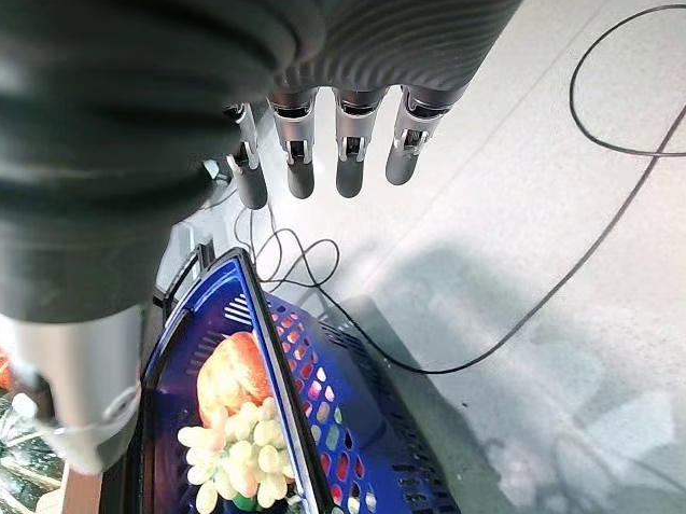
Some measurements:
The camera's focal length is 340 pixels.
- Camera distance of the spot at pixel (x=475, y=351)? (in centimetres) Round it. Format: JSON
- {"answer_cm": 55}
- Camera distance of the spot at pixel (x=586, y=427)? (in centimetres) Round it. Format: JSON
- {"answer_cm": 44}
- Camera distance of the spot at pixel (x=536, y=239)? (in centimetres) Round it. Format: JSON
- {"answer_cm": 57}
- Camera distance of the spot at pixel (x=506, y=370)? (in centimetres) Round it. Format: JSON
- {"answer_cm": 52}
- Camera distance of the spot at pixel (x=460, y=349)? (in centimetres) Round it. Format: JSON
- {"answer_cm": 57}
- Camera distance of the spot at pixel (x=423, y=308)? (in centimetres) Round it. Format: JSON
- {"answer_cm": 64}
